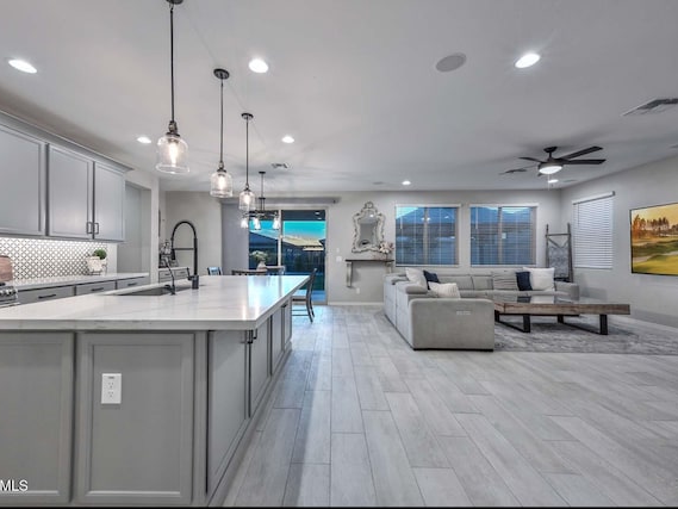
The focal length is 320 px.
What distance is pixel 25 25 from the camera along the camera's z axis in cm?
201

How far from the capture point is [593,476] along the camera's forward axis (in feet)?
3.30

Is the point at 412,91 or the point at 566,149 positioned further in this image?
the point at 566,149

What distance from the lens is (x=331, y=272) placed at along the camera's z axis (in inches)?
281

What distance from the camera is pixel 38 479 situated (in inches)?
53.0

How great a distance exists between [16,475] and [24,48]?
9.09 ft

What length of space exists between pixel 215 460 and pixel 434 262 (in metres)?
6.44

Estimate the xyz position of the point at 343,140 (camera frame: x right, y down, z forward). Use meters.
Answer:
(0.05, -1.45, 4.05)

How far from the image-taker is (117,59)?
2348 millimetres

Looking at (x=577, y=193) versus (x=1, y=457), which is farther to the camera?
(x=577, y=193)

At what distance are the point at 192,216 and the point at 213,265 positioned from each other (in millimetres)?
1210

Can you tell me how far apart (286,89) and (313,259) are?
466 centimetres

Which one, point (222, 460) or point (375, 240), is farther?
point (375, 240)

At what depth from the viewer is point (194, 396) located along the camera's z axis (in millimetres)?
1392

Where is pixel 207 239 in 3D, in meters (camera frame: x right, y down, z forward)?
(-3.00, -0.35, 7.08)

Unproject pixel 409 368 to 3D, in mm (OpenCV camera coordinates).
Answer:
(693, 1146, 3233)

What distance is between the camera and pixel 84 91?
2.78 metres

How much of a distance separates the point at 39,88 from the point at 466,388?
4.61 m

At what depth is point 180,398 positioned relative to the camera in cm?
138

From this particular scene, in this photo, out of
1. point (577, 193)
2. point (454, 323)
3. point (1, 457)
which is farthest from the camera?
point (454, 323)

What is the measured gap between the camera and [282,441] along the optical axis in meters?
1.99

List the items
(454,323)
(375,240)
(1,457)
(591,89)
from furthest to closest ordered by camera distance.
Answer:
(375,240) > (454,323) > (591,89) > (1,457)

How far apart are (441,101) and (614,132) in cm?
170
